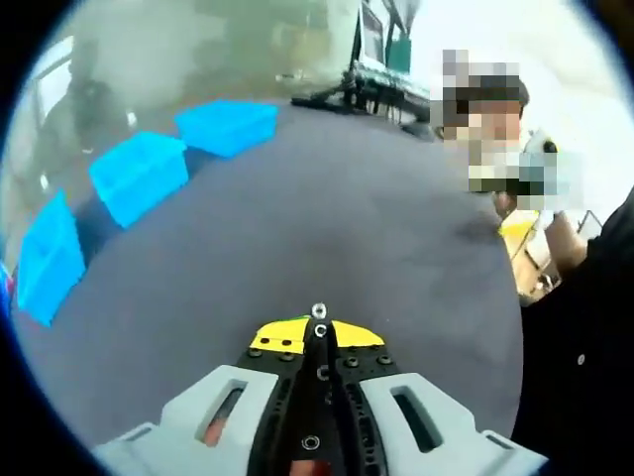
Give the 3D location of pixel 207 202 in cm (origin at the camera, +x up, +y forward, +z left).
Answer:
(2.9, 20.0, 12.4)

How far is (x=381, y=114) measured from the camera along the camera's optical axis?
0.564 m

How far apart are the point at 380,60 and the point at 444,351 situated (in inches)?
38.70

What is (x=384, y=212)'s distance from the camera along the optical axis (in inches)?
8.82

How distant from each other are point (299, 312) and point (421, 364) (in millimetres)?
94

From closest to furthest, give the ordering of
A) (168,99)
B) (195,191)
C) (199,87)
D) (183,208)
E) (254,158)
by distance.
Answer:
(183,208) < (195,191) < (254,158) < (168,99) < (199,87)

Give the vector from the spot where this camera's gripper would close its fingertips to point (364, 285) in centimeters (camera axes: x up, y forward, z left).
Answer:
(0.8, 3.2, -3.4)

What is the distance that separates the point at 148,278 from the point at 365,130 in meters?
0.475

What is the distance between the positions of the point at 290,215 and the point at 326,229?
0.122 ft

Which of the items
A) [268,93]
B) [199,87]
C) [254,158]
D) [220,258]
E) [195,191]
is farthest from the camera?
[268,93]

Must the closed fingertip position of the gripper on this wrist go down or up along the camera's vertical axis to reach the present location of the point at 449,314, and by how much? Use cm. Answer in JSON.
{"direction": "down", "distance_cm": 2.0}

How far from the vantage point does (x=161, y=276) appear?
0.132 m

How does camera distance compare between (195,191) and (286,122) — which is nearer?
(195,191)

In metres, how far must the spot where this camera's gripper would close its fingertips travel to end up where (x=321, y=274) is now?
0.038

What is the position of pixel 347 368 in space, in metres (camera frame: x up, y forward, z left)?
(-0.051, 0.065, -0.009)

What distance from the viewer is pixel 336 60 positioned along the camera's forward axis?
2.461 feet

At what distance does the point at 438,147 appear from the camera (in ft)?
1.523

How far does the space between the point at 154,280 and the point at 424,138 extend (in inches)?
23.67

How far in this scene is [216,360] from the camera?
100 mm

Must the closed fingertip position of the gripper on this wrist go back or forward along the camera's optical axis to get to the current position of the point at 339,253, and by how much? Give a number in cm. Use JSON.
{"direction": "forward", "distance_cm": 5.1}

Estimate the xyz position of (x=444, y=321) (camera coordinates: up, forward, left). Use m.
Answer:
(-0.074, 0.137, -0.097)

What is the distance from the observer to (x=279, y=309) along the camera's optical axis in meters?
0.133

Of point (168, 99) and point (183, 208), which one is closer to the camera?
point (183, 208)

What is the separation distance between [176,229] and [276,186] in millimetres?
120

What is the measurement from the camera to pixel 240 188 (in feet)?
0.730

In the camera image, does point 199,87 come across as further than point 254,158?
Yes

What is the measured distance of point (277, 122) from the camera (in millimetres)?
408
